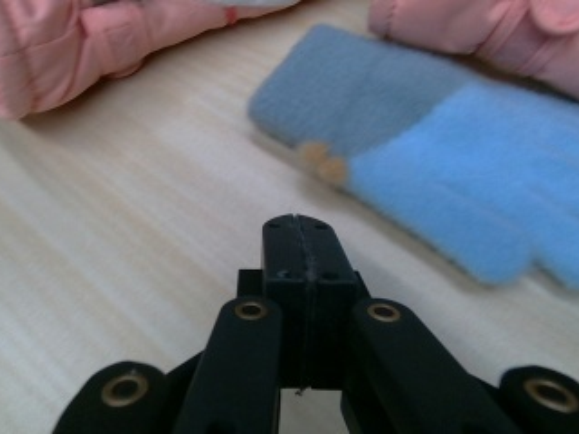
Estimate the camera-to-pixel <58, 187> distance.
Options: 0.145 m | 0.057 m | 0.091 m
0.145 m
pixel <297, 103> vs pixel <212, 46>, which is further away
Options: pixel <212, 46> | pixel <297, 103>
pixel <212, 46>
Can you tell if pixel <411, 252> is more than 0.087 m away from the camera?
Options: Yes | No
Yes
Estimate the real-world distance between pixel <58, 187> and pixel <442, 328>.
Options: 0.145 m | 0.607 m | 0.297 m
0.145 m
